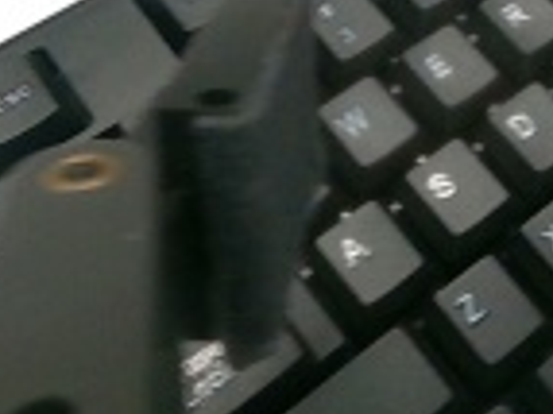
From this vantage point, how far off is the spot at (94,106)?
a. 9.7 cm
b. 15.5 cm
b. 15.5 cm

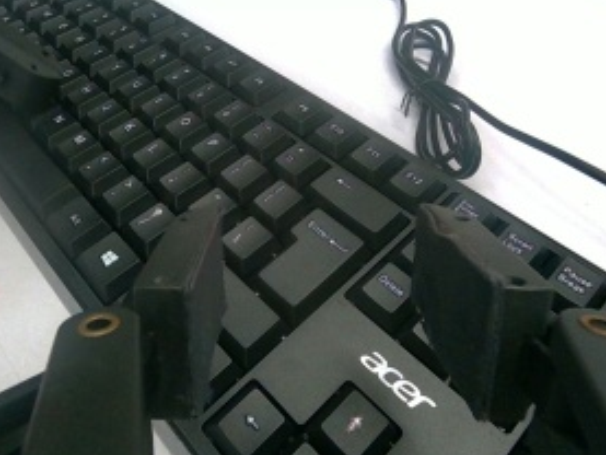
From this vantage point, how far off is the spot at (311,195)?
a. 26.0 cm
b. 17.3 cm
b. 17.3 cm

